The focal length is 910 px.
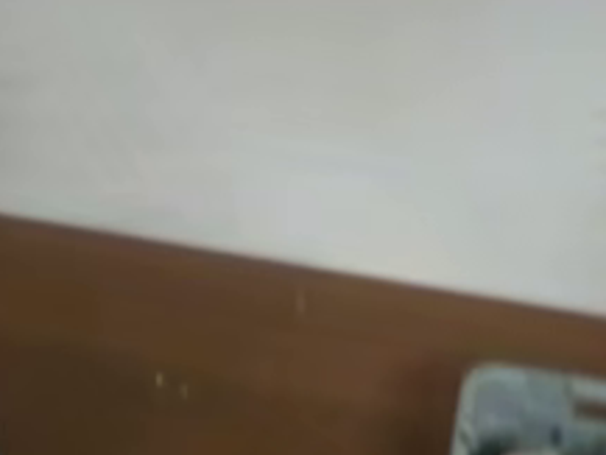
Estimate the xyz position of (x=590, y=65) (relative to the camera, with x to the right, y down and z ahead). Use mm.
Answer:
(209, -120, 676)

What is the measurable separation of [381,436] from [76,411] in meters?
0.25

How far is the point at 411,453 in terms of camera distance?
0.72 meters

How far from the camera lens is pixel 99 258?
2.960 ft

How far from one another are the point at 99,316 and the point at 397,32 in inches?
14.93

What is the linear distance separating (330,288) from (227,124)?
7.27 inches

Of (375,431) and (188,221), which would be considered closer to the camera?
(375,431)

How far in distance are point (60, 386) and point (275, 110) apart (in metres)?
0.30

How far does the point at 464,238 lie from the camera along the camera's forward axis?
0.81 metres

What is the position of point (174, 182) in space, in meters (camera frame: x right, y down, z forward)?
(-0.124, -0.043, 0.860)

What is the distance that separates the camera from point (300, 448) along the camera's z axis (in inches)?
28.60

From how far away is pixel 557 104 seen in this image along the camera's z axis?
703 millimetres

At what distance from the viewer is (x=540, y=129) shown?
721mm

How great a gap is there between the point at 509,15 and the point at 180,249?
0.41m

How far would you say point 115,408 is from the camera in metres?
0.76

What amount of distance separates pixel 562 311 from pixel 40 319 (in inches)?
18.61

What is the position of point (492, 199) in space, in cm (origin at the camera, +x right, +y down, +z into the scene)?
(15.6, -2.5, 77.6)

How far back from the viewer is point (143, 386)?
777 mm

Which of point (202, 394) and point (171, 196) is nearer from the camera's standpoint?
point (202, 394)

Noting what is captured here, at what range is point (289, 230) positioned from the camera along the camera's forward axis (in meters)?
0.86
